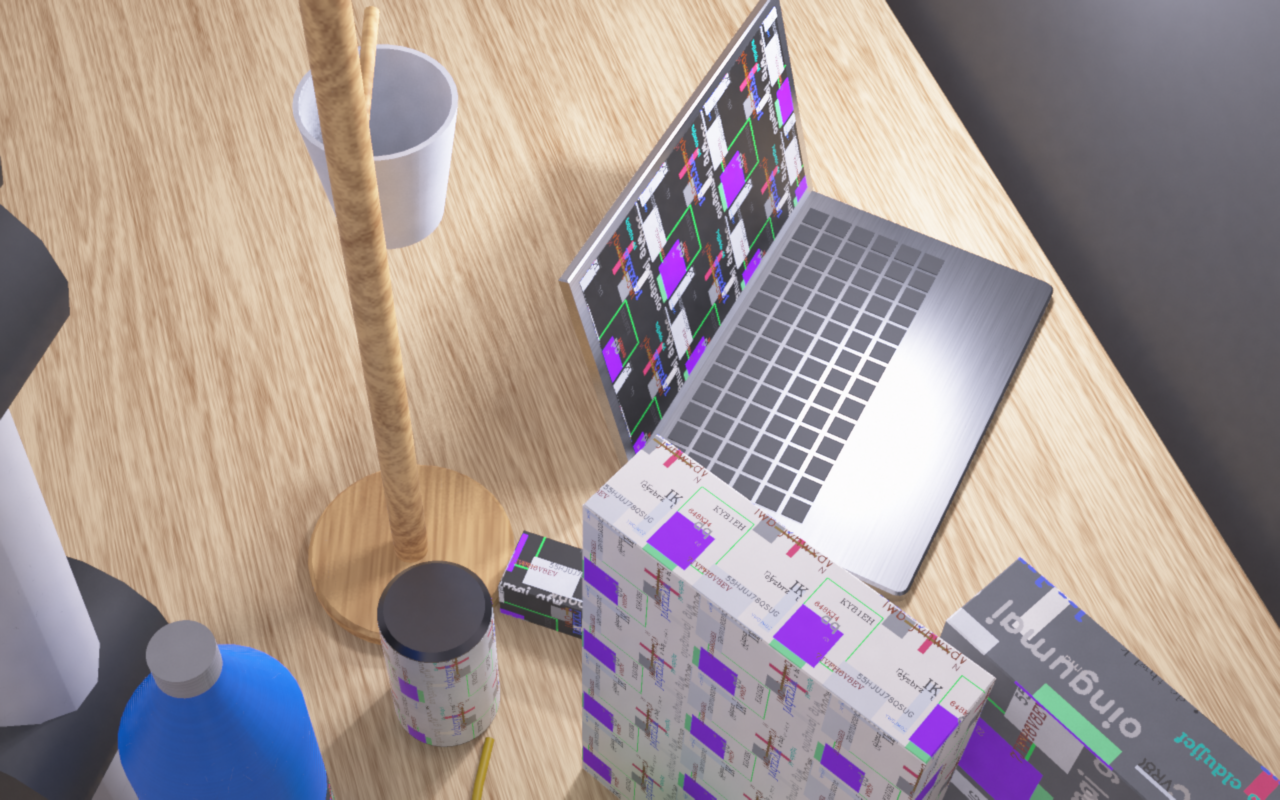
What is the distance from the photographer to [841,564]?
1113 millimetres

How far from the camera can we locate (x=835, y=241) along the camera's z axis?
1277mm

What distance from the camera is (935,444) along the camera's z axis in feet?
3.843

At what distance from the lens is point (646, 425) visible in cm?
114.8

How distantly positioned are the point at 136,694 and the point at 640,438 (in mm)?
444

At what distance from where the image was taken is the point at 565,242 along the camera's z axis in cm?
128.6

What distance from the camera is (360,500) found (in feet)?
3.703

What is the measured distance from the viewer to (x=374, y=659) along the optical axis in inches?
42.36

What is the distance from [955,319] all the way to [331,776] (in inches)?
21.69

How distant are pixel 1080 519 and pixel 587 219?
0.433 meters

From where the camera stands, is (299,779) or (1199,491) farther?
(1199,491)

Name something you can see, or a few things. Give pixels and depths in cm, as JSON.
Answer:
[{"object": "box", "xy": [751, 656], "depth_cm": 76.9}, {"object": "laptop", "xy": [794, 326], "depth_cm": 122.9}]

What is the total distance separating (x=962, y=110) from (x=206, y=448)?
689 millimetres

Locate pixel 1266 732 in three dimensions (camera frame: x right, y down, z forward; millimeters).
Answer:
(396, 210, 1064)

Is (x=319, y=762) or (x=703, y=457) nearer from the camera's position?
(x=319, y=762)

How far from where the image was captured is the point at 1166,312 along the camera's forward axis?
119.5 cm

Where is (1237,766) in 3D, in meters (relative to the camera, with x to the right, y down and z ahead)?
(0.263, 0.161, 0.742)

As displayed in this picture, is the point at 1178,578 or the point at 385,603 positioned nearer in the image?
the point at 385,603
